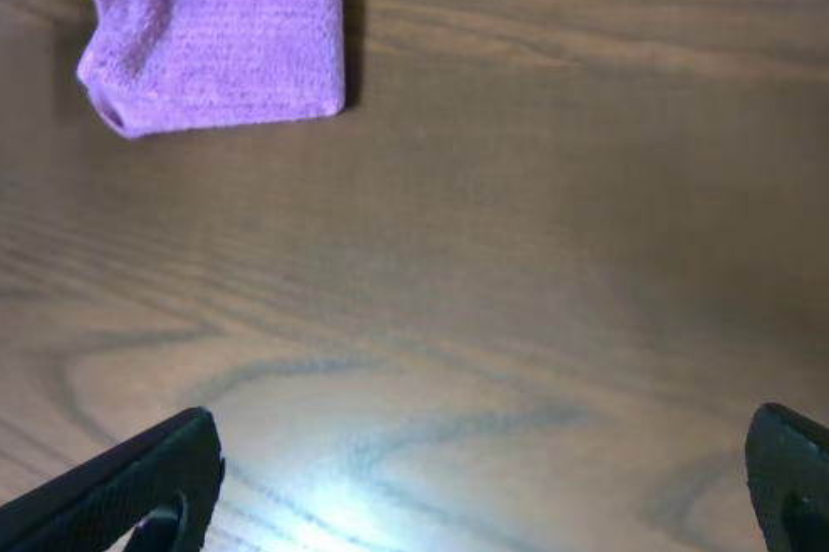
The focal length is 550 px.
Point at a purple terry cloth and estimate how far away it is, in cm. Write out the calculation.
Position in the image: (213, 52)
Endpoints: (89, 43), (341, 43)
Apparent span = 341 - 89 = 252 px
Actual span ≈ 13.2 cm
Distance = focal length × actual span / apparent span = 550 × 13.2 / 252 = 28.8 cm
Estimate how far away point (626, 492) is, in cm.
23.8
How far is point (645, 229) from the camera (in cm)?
27.0
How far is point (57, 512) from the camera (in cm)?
6.5
